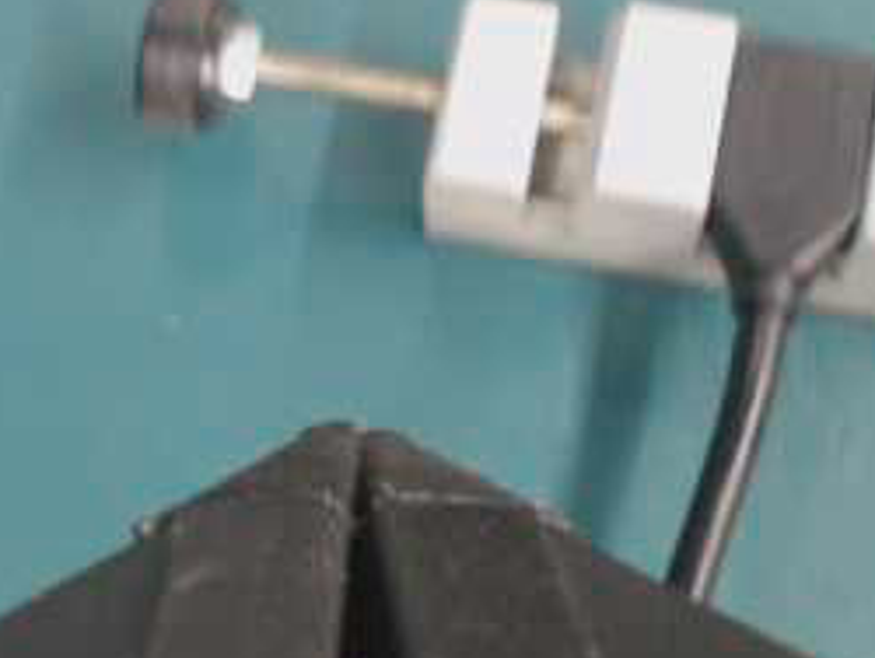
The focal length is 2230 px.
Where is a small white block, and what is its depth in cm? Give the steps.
Position in the image: (509, 36)
Opposite edges: (439, 109), (536, 126)
Span in pixels = sqrt((536 - 439)^2 + (126 - 109)^2) = 98 px
Physical span: about 1.2 cm
Distance from the camera = focal length * physical span / span in pixels = 2230 * 1.2 / 98 = 27.3 cm
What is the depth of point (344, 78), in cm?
26.8
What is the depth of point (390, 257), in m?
0.277
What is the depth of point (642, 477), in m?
0.267
